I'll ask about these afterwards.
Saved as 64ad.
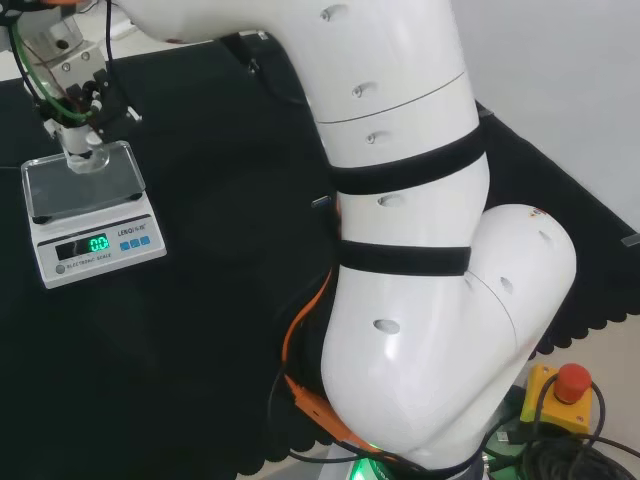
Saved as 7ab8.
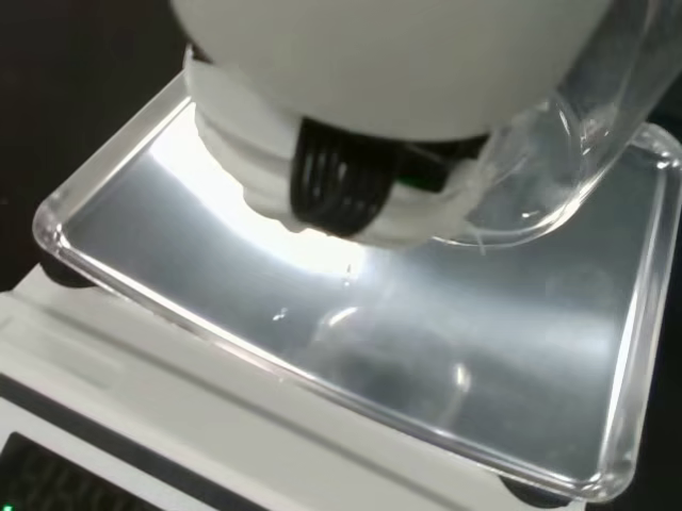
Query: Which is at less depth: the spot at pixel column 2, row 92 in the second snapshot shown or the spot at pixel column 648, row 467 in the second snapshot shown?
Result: Going with the spot at pixel column 648, row 467 in the second snapshot shown.
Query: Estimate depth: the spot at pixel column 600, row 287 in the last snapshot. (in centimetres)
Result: The camera is 21.3 centimeters from the spot at pixel column 600, row 287 in the last snapshot.
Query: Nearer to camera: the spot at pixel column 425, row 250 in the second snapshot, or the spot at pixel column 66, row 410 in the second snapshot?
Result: That's the spot at pixel column 66, row 410 in the second snapshot.
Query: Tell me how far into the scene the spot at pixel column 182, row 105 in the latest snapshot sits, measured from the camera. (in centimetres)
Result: Approximately 23.9 centimeters.
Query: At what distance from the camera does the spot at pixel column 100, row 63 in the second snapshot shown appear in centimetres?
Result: About 26.9 centimeters from the camera.
